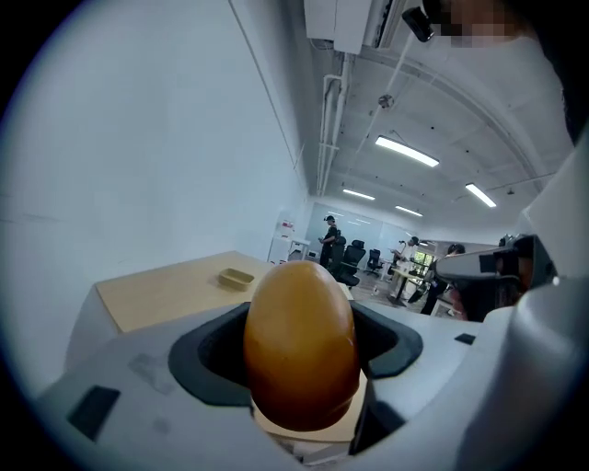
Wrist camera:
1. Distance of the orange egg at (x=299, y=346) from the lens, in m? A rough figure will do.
0.07 meters
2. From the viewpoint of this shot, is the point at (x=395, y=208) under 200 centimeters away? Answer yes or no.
no
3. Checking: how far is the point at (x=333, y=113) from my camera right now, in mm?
1478 millimeters
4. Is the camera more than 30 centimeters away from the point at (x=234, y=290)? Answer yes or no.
yes
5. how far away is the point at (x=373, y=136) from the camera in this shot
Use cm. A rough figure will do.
251 centimeters
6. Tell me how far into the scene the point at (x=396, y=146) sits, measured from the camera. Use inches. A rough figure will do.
65 inches
